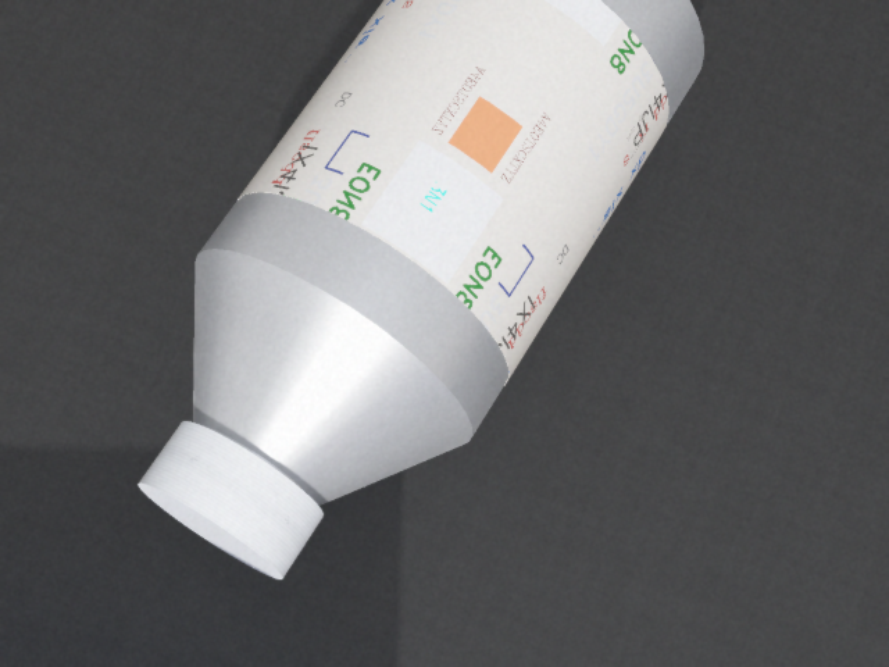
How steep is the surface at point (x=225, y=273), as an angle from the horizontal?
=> 51°.
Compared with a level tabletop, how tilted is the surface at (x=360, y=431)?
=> 55°.
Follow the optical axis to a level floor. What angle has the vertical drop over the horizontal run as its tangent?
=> 69°.
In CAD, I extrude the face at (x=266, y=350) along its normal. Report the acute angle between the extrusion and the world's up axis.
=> 35°.
